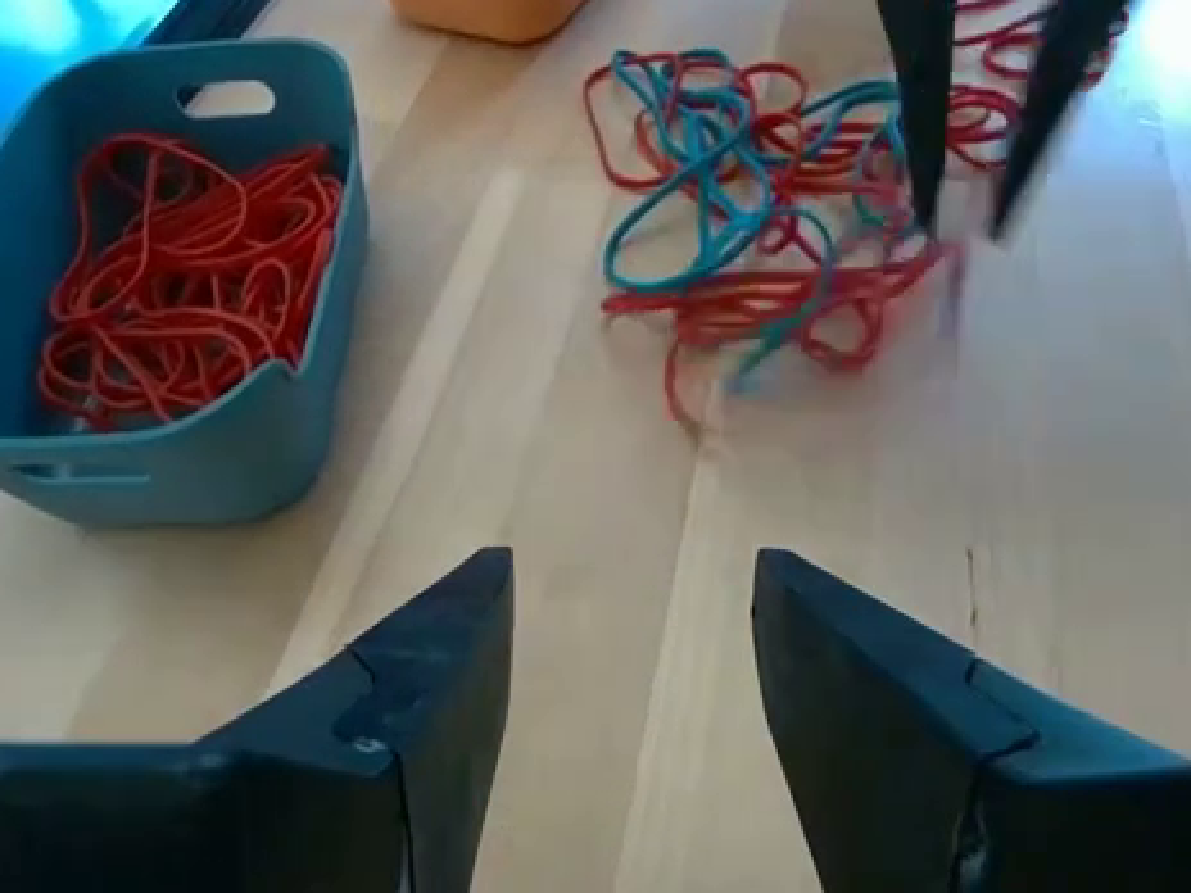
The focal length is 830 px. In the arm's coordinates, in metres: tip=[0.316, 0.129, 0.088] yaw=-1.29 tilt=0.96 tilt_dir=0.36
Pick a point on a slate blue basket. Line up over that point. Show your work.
Slate blue basket: at (209, 483)
Going straight down, the gripper lands at: (653, 770)
Error right in the image ~ -0.106 m
Error up in the image ~ 0.062 m
Image right, in the arm's axes = (cos(yaw), sin(yaw)) = (cos(-1.29), sin(-1.29)) = (0.277, -0.961)
Image up, in the arm's axes = (-sin(yaw), cos(yaw)) = (0.961, 0.277)
Move = error right * image right + error up * image up = -0.106 * (0.277, -0.961) + 0.062 * (0.961, 0.277) = (0.030, 0.119) m
Target = tip + move = (0.316, 0.129) + (0.030, 0.119) = (0.346, 0.248) m
Distance to move = sqrt(0.030**2 + 0.119**2) = 0.123 m
Lined up already (within 0.02 m)? 0.123 >= 0.02, so no
